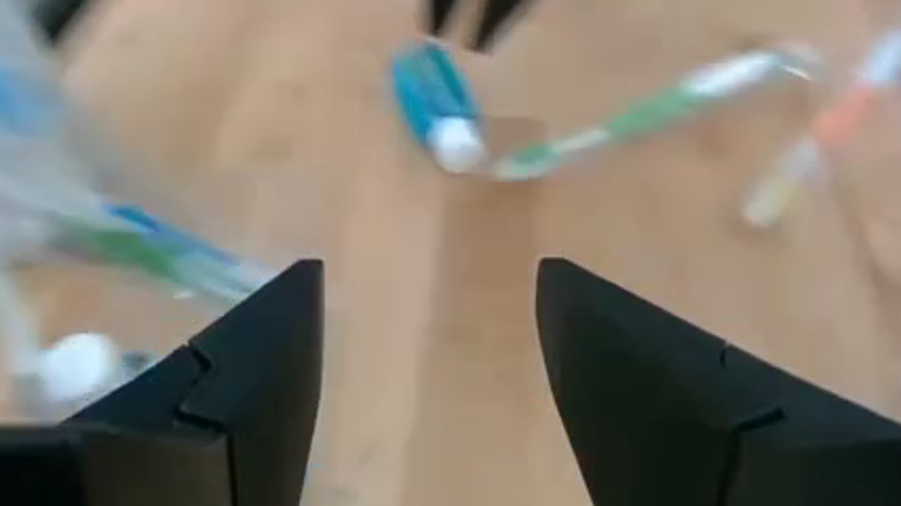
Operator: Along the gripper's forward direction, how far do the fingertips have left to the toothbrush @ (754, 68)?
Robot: Around 27 cm
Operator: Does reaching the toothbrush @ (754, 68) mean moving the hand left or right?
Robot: Right
